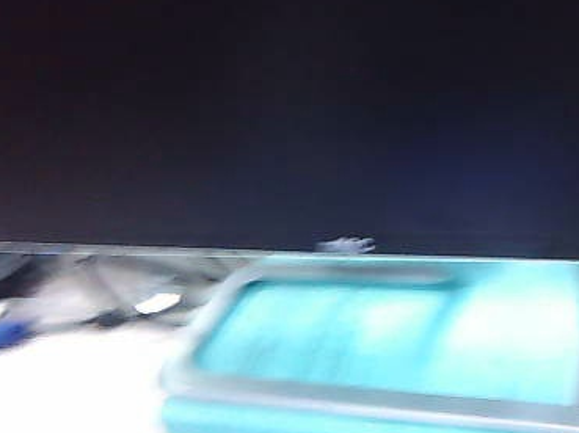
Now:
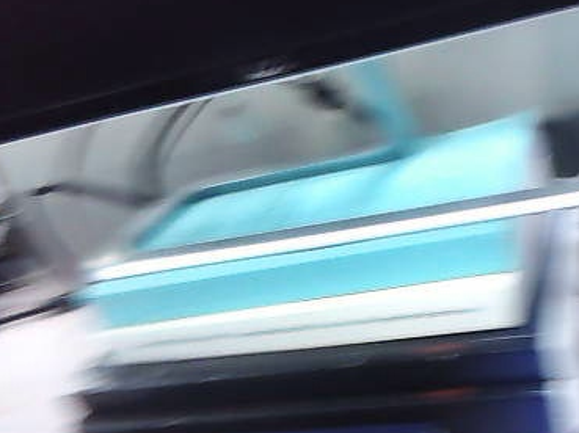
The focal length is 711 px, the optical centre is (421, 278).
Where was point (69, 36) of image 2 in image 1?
[154, 178]
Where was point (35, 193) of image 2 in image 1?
hidden
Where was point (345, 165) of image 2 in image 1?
[403, 286]
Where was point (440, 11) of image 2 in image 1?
[527, 234]
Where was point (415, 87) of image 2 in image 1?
hidden
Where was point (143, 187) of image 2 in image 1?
hidden
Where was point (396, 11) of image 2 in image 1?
[483, 225]
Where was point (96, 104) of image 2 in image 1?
[173, 234]
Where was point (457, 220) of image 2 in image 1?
[513, 430]
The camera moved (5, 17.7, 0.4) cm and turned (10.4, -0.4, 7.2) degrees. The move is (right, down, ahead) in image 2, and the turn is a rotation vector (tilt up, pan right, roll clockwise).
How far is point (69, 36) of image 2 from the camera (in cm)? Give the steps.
Same point in image 1: (154, 178)
Lens distortion: small
Without the rotation = (154, 178) rotated by (-10.4, 0.4, -7.2) degrees = (159, 341)
Shift in y = 341 - 36 = 305 px
Pixels from centre = 341 - 278 = 63 px
Depth = (focal length * move down - pixels from centre * move ahead) / shift = (711 * 17.7 - 63 * 0.4) / 305 = (12584.7 - 25.2) / 305 = 12559.5 / 305 = 41.2 cm
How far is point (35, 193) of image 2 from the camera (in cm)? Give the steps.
Same point in image 1: hidden, so can't triangulate
Estimated depth ~ 67.5 cm
